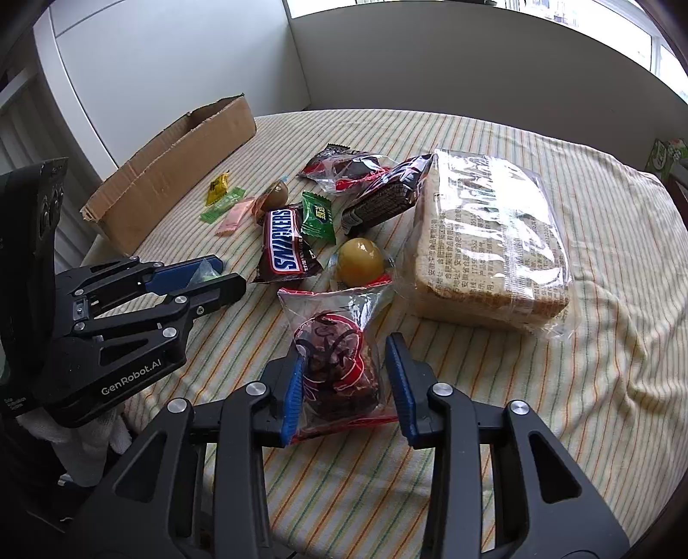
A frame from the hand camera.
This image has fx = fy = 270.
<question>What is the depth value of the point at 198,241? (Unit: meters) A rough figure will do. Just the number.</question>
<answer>0.20</answer>
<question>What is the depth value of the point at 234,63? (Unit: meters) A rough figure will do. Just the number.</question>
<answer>0.44</answer>
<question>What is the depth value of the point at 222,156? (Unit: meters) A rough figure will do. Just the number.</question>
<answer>0.29</answer>
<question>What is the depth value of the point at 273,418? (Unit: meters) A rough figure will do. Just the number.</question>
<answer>0.07</answer>
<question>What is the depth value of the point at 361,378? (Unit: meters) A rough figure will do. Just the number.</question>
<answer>0.10</answer>
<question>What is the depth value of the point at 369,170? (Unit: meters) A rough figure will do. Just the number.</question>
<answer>0.17</answer>
